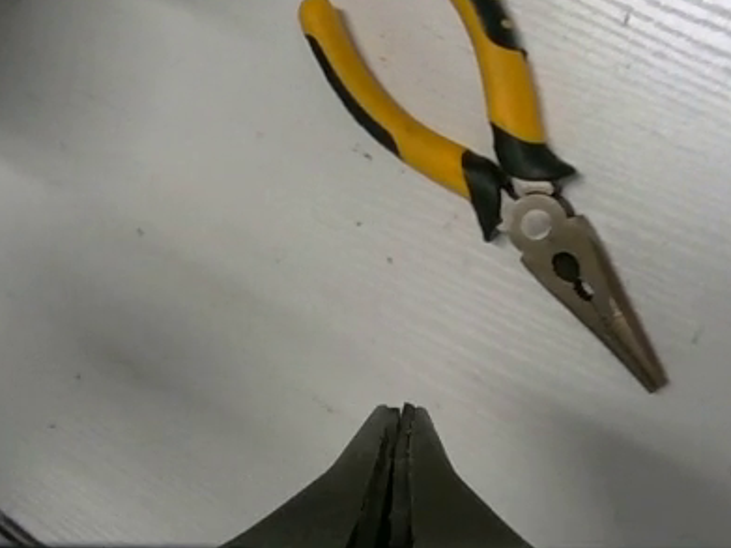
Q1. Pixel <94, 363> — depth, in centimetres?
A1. ~33.2 cm.

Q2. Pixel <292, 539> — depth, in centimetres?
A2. ~8.0 cm.

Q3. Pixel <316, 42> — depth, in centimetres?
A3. ~23.9 cm.

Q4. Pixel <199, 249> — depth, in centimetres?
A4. ~29.4 cm.

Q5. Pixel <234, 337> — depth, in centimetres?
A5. ~29.1 cm.

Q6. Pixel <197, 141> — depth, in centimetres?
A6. ~28.7 cm.

